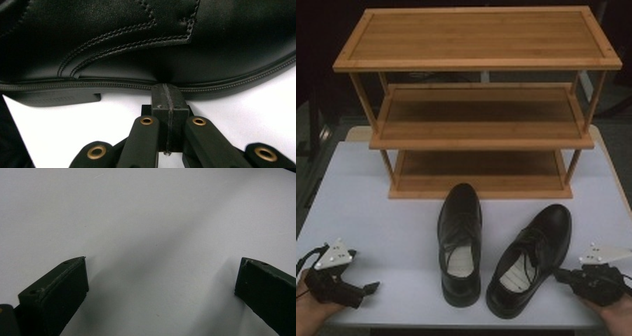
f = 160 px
> Of the spot at pixel (192,67) and the spot at pixel (215,9), which is a longer way from the camera?
The spot at pixel (192,67)
> What's the camera's distance to the shoe near (147,41)? Answer in mm. A rough figure will do.
107 mm
> Can you tell me whether the spot at pixel (198,24) or the spot at pixel (75,107) is closer to the camera?
The spot at pixel (198,24)
> what's the real distance the shoe near (147,41) to the spot at pixel (198,24)
Answer in mm. A rough figure will do.
36 mm
> the depth at the spot at pixel (209,58)? Answer in mm. A rough figure will do.
120 mm
> depth of the spot at pixel (215,39)
Answer in mm. A rough figure will do.
109 mm
> Compute the norm of the vector from the spot at pixel (153,51) to the spot at pixel (192,67). Answer in mm. A rough figure will do.
37 mm
